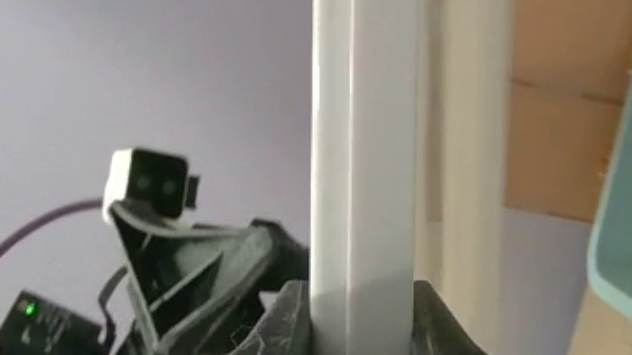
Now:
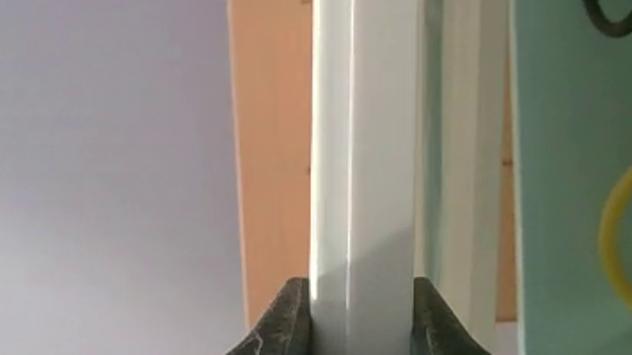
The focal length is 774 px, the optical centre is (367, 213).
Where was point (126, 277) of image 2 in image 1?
[224, 117]
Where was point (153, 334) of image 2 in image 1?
[235, 171]
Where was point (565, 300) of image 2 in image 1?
out of view
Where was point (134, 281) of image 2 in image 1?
[229, 121]
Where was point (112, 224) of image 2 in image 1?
[223, 68]
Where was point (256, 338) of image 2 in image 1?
on the gripper
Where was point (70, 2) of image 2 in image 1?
out of view
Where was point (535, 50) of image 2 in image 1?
out of view
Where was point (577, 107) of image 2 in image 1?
out of view
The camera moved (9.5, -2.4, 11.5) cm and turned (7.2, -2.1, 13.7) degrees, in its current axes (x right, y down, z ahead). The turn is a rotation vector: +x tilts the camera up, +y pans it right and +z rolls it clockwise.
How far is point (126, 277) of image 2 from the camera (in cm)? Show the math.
In image 1: (224, 117)
Lens distortion: small
Without the rotation = (224, 117) rotated by (-7.2, 2.1, -13.7) degrees = (247, 247)
Shift in x = 247 - 126 = 121 px
Pixels from centre = 247 - 367 = -120 px
Depth = (focal length * move right - pixels from centre * move ahead) / shift = (774 * 9.5 - (-120) * 11.5) / 121 = (7353 - (-1380)) / 121 = 8733 / 121 = 72.2 cm
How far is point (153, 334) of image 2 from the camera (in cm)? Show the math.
In image 1: (235, 171)
Lens distortion: small
Without the rotation = (235, 171) rotated by (-7.2, 2.1, -13.7) degrees = (269, 297)
Shift in x = 269 - 153 = 116 px
Pixels from centre = 269 - 367 = -98 px
Depth = (focal length * move right - pixels from centre * move ahead) / shift = (774 * 9.5 - (-98) * 11.5) / 116 = (7353 - (-1127)) / 116 = 8480 / 116 = 73.1 cm
